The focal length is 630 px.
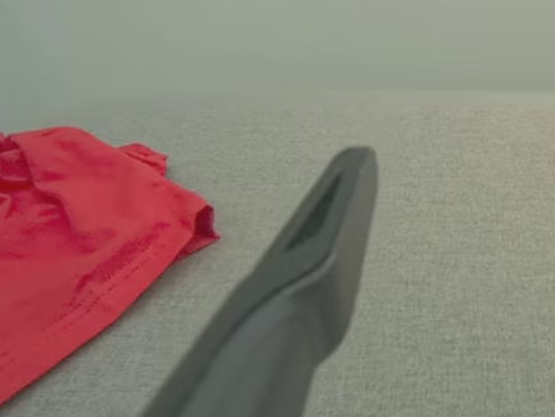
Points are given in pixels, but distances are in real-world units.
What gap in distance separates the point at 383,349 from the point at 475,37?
635 millimetres

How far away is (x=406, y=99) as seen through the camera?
0.493 metres

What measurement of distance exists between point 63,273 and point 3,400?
2.41 inches

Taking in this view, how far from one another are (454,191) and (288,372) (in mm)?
304

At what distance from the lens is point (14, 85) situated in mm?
1020

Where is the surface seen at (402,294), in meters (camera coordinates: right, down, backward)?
(0.059, 0.041, -0.302)

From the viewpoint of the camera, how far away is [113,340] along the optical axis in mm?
316

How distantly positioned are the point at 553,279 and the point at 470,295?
0.042 metres

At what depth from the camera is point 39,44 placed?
0.974 meters

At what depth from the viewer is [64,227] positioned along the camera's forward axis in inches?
14.29

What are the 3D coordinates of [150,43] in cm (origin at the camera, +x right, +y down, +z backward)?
(-16.7, -22.8, -92.8)

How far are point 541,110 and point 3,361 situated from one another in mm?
363

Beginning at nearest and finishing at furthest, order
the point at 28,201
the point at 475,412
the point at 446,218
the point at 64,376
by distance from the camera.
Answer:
the point at 475,412 → the point at 64,376 → the point at 446,218 → the point at 28,201

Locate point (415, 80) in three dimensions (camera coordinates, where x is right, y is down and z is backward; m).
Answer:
(0.186, -0.178, -0.859)

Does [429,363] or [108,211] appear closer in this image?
[429,363]

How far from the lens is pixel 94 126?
0.521 m

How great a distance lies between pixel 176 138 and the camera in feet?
1.572

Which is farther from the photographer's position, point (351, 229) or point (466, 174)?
point (466, 174)

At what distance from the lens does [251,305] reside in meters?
0.080

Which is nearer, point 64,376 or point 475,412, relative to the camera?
point 475,412

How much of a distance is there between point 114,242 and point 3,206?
0.077 m

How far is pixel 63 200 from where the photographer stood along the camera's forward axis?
368 mm

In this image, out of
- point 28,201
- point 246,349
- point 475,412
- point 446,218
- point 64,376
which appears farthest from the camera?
point 28,201
